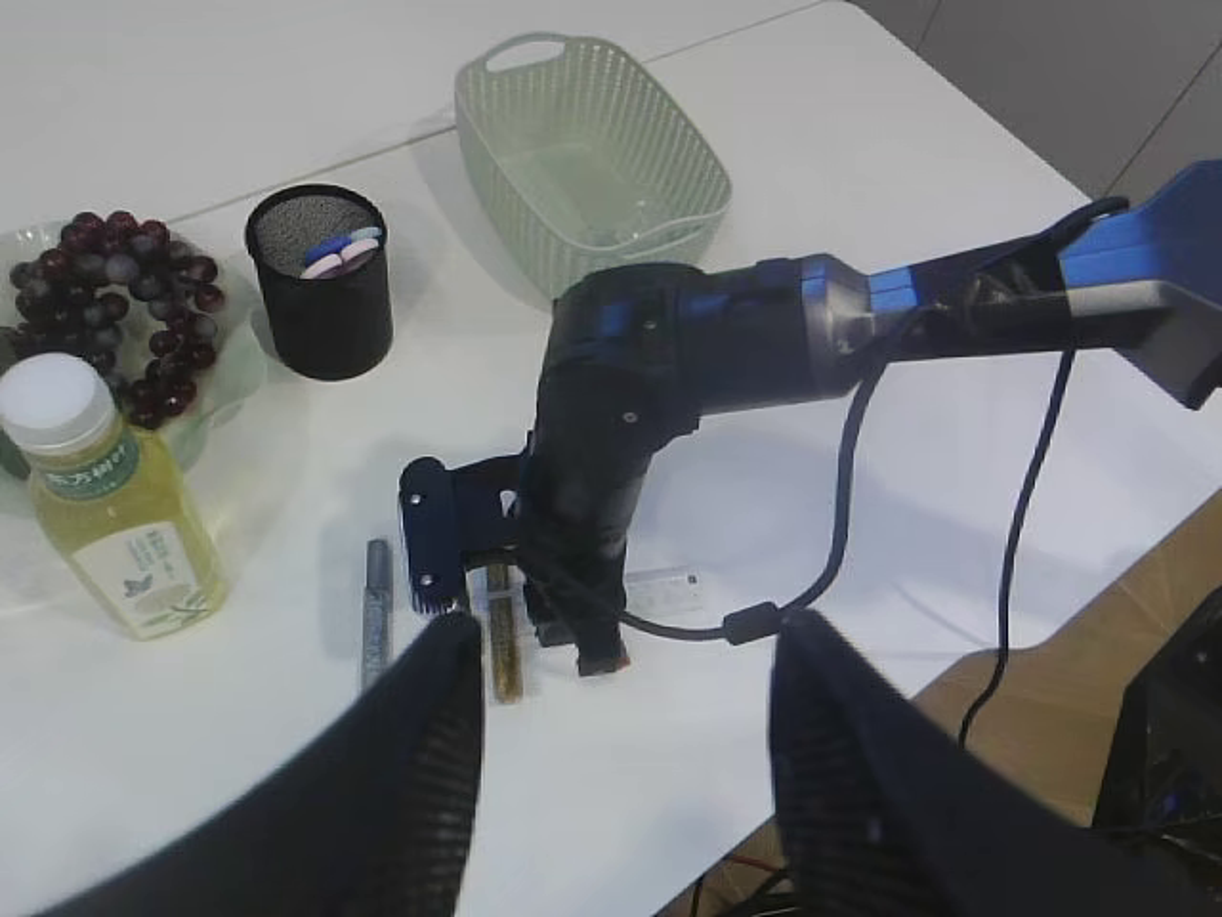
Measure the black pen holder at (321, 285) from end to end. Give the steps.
Actual size ~ 12.8 cm
Edges: (302, 186), (354, 377)
Apparent size = sqrt((354 - 302)**2 + (377 - 186)**2) = 198 px
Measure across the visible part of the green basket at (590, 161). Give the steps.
Actual size ~ 17.0 cm
Edges: (490, 217), (676, 105)
Apparent size = sqrt((676 - 490)**2 + (217 - 105)**2) = 217 px
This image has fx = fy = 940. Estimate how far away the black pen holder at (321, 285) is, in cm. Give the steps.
Distance from the camera = focal length * actual size / apparent size = 940 * 12.8 / 198 = 60.8 cm
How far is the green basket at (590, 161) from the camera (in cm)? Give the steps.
Distance from the camera = focal length * actual size / apparent size = 940 * 17.0 / 217 = 73.6 cm
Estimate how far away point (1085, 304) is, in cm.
35.6
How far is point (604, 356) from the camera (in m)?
0.388
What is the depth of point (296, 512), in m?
0.588
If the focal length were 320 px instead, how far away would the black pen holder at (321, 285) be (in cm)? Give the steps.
Distance from the camera = focal length * actual size / apparent size = 320 * 12.8 / 198 = 20.7 cm
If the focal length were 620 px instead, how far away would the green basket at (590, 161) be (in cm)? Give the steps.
Distance from the camera = focal length * actual size / apparent size = 620 * 17.0 / 217 = 48.6 cm
